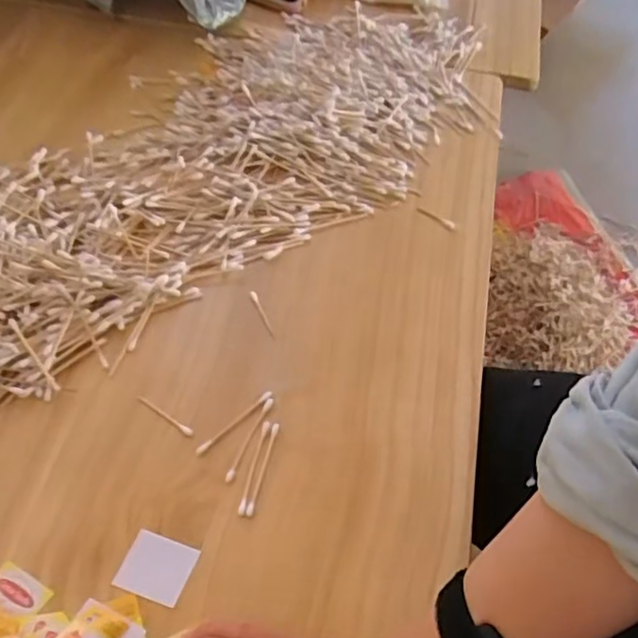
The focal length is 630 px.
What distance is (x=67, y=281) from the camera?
50.0 centimetres

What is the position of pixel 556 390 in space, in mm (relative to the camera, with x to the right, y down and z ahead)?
(183, 56, 474)

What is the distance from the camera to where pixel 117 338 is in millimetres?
497

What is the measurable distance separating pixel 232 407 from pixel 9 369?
0.163 m

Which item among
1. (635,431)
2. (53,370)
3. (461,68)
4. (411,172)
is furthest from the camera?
(461,68)

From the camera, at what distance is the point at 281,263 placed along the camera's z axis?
0.556 m

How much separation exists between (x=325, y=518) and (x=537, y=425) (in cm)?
17.5

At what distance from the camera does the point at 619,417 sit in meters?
0.231

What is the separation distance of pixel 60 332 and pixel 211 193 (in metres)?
0.189

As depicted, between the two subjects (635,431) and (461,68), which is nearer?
(635,431)

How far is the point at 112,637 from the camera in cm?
35.0

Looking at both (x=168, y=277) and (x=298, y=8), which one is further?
(x=298, y=8)

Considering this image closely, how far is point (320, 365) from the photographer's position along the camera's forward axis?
1.601ft

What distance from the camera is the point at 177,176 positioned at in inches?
23.53

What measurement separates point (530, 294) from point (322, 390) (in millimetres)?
768

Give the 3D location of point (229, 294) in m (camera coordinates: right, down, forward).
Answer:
(-0.072, -0.016, 0.533)

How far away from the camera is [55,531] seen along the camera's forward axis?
0.401 meters

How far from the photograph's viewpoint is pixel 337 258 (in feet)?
1.838

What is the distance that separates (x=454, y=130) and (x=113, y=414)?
1.463ft

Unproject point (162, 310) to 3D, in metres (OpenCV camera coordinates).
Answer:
(-0.124, -0.003, 0.519)

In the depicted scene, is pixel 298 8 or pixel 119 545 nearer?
pixel 119 545

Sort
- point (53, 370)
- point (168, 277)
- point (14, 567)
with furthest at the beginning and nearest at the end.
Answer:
point (168, 277) > point (53, 370) > point (14, 567)

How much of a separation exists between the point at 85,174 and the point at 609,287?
977 mm
